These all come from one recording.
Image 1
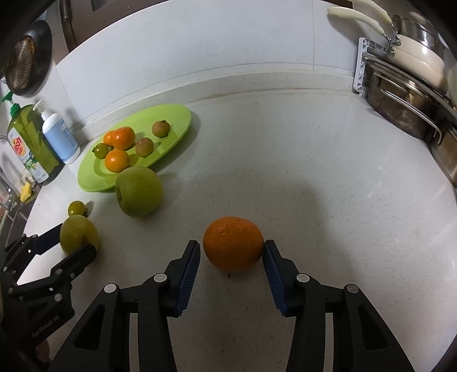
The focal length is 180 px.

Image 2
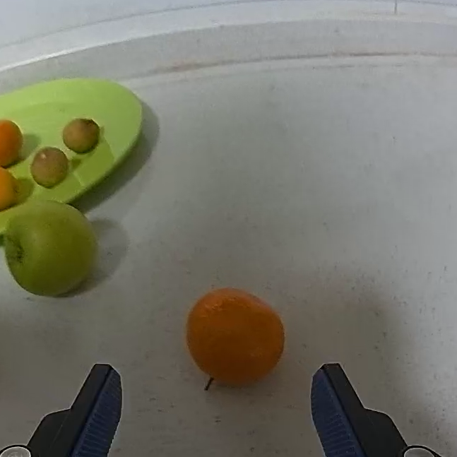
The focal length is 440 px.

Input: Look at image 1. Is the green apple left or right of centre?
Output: left
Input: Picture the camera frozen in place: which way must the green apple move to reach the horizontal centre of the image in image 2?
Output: right
